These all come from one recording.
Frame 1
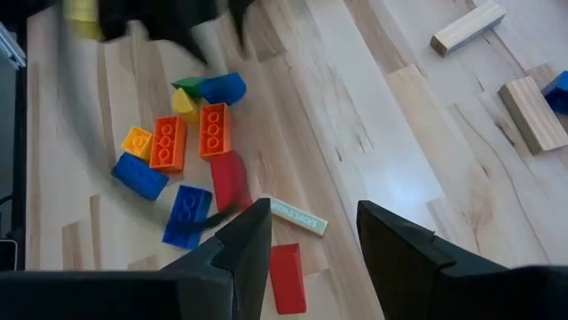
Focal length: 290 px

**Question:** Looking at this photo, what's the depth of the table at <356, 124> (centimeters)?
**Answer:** Close to 32.2 centimeters.

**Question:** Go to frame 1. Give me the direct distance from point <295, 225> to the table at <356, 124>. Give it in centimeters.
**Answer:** 12.8 centimeters or so.

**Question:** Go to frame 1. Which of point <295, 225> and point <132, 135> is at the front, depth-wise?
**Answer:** The nearer one is point <295, 225>.

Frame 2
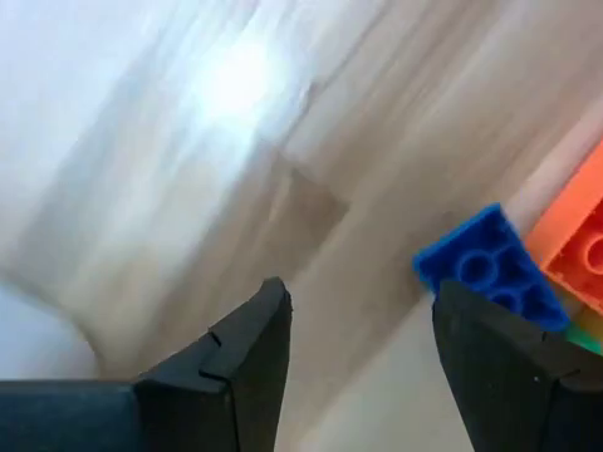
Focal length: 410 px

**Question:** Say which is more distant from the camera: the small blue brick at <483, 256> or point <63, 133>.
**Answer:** I'd go with point <63, 133>.

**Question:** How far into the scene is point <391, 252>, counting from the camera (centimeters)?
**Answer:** Maybe 14.6 centimeters.

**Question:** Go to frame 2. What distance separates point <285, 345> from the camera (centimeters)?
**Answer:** Looks like 9.3 centimeters.

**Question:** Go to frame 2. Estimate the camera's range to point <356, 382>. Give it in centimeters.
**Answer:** Roughly 15.7 centimeters.

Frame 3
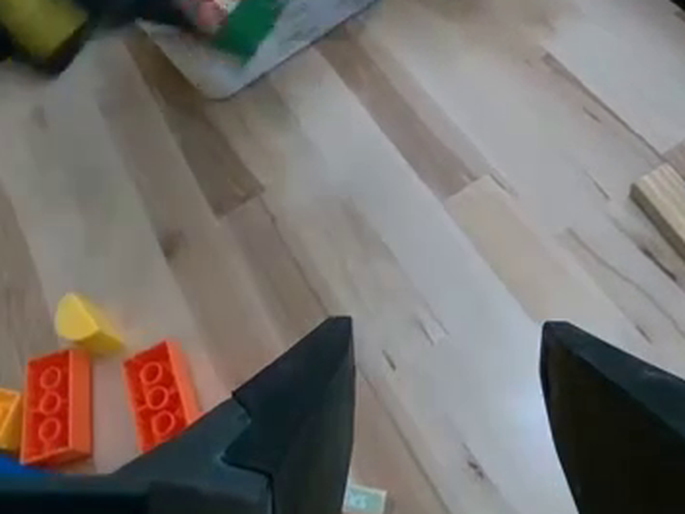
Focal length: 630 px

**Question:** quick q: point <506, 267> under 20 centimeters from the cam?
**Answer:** no

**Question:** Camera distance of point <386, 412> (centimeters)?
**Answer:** Looks like 35.4 centimeters.

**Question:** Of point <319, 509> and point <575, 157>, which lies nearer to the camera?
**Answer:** The nearer one is point <319, 509>.

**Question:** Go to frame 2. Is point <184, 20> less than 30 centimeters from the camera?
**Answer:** yes

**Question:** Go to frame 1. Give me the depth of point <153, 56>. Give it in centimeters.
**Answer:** It's roughly 41.7 centimeters from the lens.

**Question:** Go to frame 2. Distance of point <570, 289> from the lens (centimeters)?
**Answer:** Depth: 12.3 centimeters.

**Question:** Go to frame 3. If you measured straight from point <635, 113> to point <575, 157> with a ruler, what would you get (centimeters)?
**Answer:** Around 5.2 centimeters.

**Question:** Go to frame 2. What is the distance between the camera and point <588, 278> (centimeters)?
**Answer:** The depth is 12.4 centimeters.

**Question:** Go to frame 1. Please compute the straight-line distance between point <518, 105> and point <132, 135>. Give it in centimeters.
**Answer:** It comes to 42.5 centimeters.

